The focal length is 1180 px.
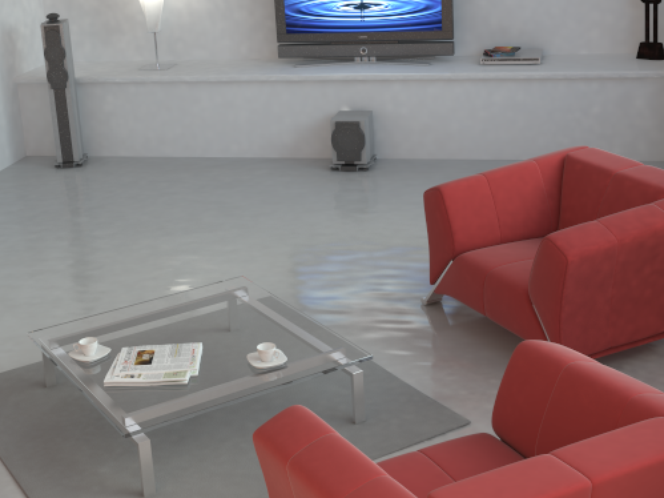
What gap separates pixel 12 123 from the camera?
920 cm

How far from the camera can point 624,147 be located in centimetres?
832

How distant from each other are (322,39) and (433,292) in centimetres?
348

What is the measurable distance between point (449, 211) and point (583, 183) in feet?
2.23

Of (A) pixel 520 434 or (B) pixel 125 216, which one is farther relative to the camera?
(B) pixel 125 216

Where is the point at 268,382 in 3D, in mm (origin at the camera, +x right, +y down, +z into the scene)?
(-254, 526, 4710)

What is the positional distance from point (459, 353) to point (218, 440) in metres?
1.29

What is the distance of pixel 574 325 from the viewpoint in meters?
5.08

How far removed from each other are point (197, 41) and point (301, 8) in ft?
3.35

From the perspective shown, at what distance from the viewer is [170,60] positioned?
9.48 metres

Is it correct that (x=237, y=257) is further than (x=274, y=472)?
Yes

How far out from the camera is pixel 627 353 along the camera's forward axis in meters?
5.46

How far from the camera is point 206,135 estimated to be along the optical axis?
9.02 metres

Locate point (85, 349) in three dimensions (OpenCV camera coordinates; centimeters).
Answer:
(-104, 42, 498)

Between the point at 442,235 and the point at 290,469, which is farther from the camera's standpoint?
the point at 442,235

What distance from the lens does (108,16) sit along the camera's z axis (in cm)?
951

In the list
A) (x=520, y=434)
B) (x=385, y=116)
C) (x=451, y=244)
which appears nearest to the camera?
(x=520, y=434)

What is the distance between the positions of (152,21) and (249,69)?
88 centimetres

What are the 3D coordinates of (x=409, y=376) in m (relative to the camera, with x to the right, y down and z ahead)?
(0.34, 0.57, 5.36)

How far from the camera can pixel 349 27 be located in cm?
883

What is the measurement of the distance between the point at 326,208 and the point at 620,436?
455 cm

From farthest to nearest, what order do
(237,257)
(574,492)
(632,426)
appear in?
(237,257) → (632,426) → (574,492)

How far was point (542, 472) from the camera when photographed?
3141mm
